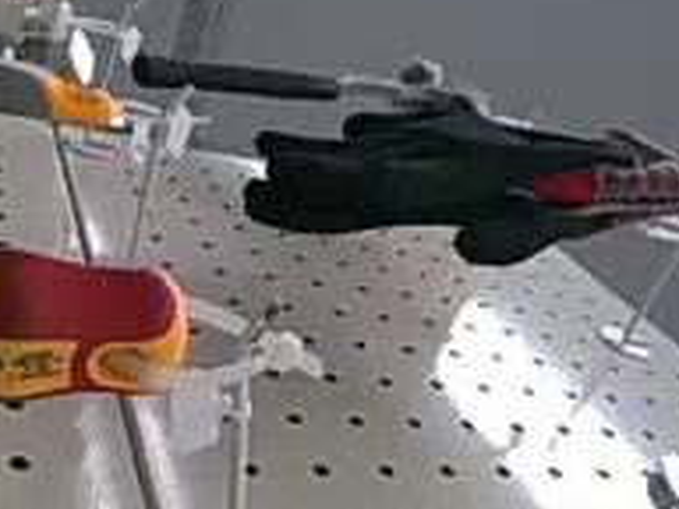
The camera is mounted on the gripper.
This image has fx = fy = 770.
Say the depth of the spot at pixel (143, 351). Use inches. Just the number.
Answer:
6
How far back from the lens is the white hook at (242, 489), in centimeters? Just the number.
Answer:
20
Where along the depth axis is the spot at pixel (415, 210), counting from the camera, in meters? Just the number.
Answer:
0.35
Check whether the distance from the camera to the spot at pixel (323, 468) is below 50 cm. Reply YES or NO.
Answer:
YES
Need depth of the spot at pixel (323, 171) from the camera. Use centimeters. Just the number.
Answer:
33
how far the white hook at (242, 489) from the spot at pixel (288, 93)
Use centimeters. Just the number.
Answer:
33
